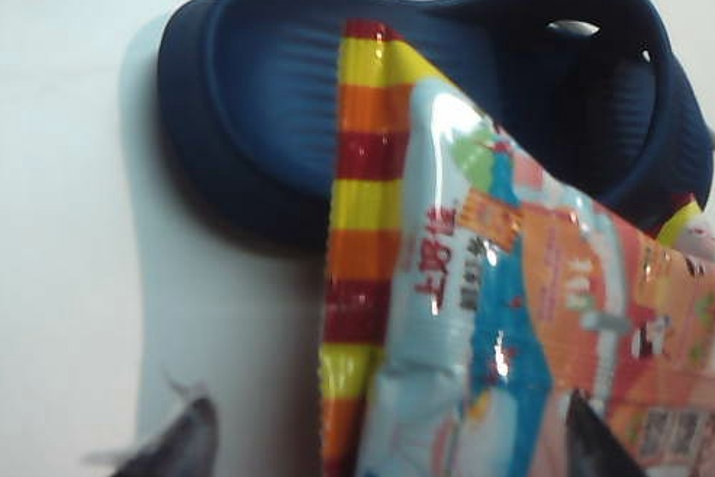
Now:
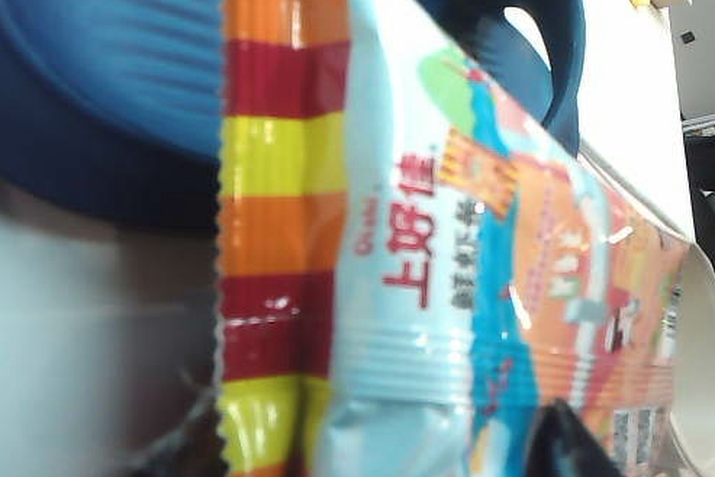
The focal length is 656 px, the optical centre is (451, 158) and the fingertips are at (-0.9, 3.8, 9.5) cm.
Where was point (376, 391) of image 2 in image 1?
[406, 357]
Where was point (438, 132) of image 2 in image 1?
[461, 191]
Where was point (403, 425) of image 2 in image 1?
[423, 380]
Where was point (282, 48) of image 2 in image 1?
[372, 135]
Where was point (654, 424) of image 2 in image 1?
[704, 427]
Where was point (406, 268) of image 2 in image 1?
[429, 281]
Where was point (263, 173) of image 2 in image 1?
[355, 215]
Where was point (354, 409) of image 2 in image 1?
[394, 367]
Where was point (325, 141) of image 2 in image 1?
[392, 196]
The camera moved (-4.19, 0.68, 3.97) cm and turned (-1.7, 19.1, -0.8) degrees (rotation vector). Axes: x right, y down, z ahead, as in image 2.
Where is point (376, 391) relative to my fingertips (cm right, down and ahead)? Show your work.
Same point in image 1: (406, 357)
Lens distortion: small
Without the rotation = (406, 357) rotated by (1.7, -19.1, 0.8) degrees = (171, 349)
Parallax in x = 171 - 376 = -205 px
Pixels from centre = 171 - 451 = -280 px
Depth = (focal length * move right - pixels from centre * move ahead) / parallax = (656 * (-4.19) - (-280) * 3.97) / (-205) = (-2748.64 - (-1111.6)) / (-205) = -1637.04 / (-205) = 8.0 cm
Right of the camera = (x - centre x) * depth / focal length = (376 - 451) * 8.0 / 656 = -0.9 cm
Down from the camera = (y - centre y) * depth / focal length = (391 - 158) * 8.0 / 656 = 2.8 cm
From the fingertips = (right, down, depth) - fingertips = (-0.9, 2.8, 8.0) - (-0.9, 3.8, 9.5) = (0.0, -1.0, -1.5) cm
Between the fingers? maybe
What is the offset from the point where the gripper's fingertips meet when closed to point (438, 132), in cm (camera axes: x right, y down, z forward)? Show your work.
Same point in image 1: (461, 191)
Lens distortion: small
Without the rotation = (461, 191) rotated by (1.7, -19.1, 0.8) degrees = (235, 171)
Parallax in x = 235 - 438 = -203 px
Pixels from centre = 235 - 451 = -216 px
Depth = (focal length * move right - pixels from centre * move ahead) / parallax = (656 * (-4.19) - (-216) * 3.97) / (-203) = (-2748.64 - (-857.52)) / (-203) = -1891.12 / (-203) = 9.3 cm
Right of the camera = (x - centre x) * depth / focal length = (438 - 451) * 9.3 / 656 = -0.2 cm
Down from the camera = (y - centre y) * depth / focal length = (132 - 158) * 9.3 / 656 = -0.4 cm
From the fingertips = (right, down, depth) - fingertips = (-0.2, -0.4, 9.3) - (-0.9, 3.8, 9.5) = (0.7, -4.2, -0.2) cm
Between the fingers? no
